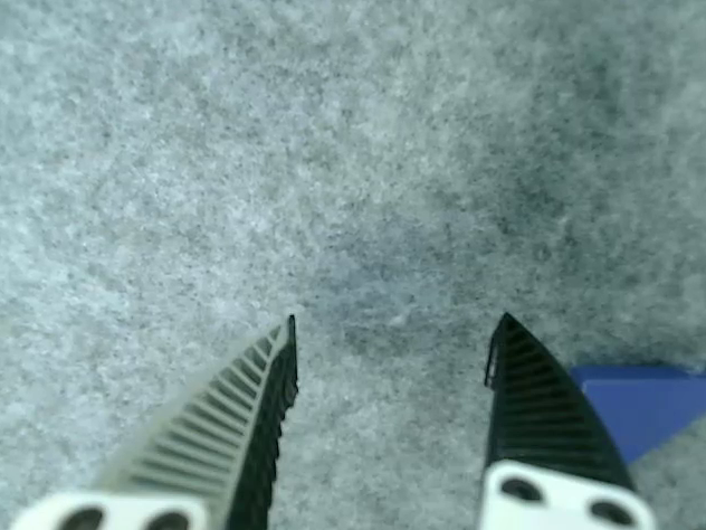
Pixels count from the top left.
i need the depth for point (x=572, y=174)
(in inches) 4.9
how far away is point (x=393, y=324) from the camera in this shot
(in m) 0.138
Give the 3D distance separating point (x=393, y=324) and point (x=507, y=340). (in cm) 3.5
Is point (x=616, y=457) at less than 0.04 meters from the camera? No
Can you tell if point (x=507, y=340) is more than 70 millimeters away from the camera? Yes
